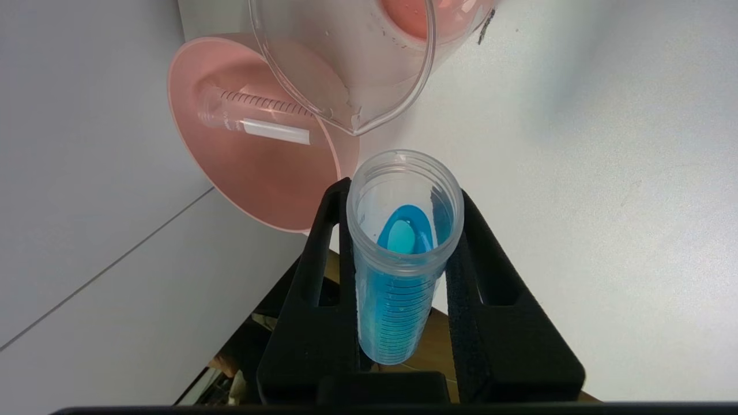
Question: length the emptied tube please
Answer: 88 millimeters.

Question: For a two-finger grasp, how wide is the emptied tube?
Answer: 28 millimeters.

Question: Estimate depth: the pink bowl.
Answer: 329 millimeters.

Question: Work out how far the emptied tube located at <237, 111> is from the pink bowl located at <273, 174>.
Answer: 70 millimeters.

